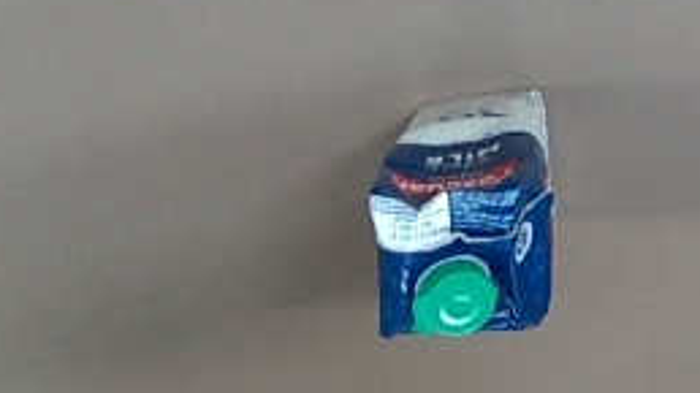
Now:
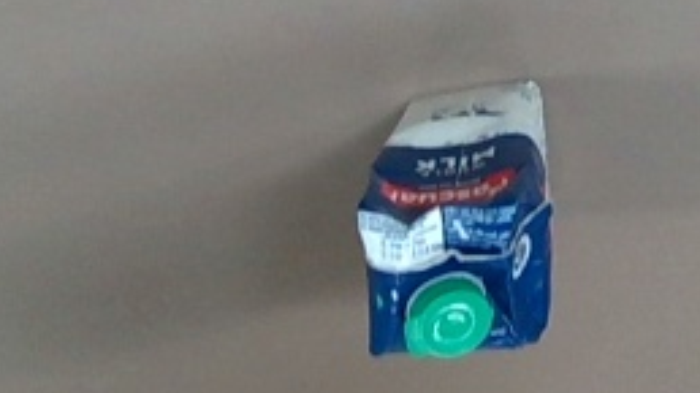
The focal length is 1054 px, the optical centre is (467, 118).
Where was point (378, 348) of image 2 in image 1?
[388, 329]
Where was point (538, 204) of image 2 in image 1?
[540, 192]
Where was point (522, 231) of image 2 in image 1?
[524, 217]
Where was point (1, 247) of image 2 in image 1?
[24, 249]
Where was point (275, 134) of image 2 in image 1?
[289, 139]
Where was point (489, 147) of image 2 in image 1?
[494, 143]
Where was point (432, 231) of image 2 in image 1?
[439, 214]
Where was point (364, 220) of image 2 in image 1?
[376, 204]
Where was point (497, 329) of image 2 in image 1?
[501, 311]
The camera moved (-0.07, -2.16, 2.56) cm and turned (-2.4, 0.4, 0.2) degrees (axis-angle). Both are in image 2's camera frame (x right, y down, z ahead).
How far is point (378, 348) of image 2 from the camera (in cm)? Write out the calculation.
Same point in image 1: (388, 329)
Lens distortion: small
Corrected for the turn = (388, 329) rotated by (2.4, -0.4, -0.2) degrees = (382, 284)
Parallax in y = 284 - 348 = -64 px
Pixels from centre = 284 - 118 = 166 px
Depth = (focal length * move down - pixels from centre * move ahead) / parallax = (1054 * (-2.16) - 166 * 2.56) / (-64) = (-2276.64 - 424.96) / (-64) = -2701.6 / (-64) = 42.2 cm
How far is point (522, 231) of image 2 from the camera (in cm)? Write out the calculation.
Same point in image 1: (524, 217)
Lens distortion: small
Corrected for the turn = (524, 217) rotated by (2.4, -0.4, -0.2) degrees = (517, 172)
Parallax in y = 172 - 231 = -59 px
Pixels from centre = 172 - 118 = 54 px
Depth = (focal length * move down - pixels from centre * move ahead) / parallax = (1054 * (-2.16) - 54 * 2.56) / (-59) = (-2276.64 - 138.24) / (-59) = -2414.88 / (-59) = 40.9 cm
